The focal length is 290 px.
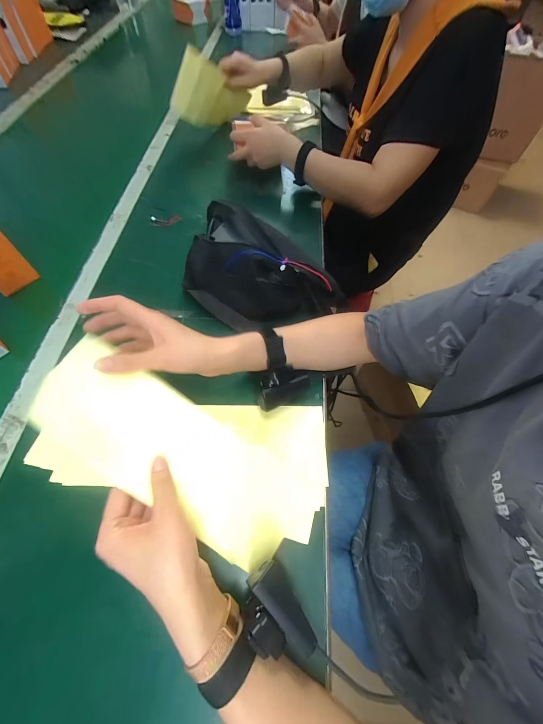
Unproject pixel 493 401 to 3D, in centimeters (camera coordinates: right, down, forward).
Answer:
(19.2, 3.6, 24.8)

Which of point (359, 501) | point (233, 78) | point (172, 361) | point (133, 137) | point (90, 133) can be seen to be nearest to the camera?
point (172, 361)

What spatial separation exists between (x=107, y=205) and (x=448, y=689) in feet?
6.783

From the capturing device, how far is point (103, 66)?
114.5 cm

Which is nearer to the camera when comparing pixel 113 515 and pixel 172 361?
pixel 113 515

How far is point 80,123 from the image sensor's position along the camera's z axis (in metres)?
1.250

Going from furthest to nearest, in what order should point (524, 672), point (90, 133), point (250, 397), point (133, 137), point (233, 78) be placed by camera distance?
point (133, 137), point (90, 133), point (233, 78), point (250, 397), point (524, 672)

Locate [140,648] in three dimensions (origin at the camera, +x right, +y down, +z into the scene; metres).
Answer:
(-0.134, 0.293, 0.274)

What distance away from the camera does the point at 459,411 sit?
0.937 ft

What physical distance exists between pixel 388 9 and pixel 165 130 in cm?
56.7

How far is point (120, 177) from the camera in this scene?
1.547m

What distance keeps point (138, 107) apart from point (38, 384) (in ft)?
4.935

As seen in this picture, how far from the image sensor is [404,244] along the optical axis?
82.0 cm

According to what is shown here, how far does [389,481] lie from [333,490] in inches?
3.56

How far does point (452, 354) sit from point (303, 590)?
0.294m

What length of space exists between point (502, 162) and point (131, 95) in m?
1.896

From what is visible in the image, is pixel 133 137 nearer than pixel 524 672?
No

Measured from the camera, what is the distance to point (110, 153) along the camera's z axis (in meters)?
1.428

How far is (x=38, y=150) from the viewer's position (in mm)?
1225

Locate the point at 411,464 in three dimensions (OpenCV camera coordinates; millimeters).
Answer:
(205, 152, 412)

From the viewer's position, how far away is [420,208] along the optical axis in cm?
76.6

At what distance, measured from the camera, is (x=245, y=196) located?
2.231 feet

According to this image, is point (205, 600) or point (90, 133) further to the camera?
point (90, 133)
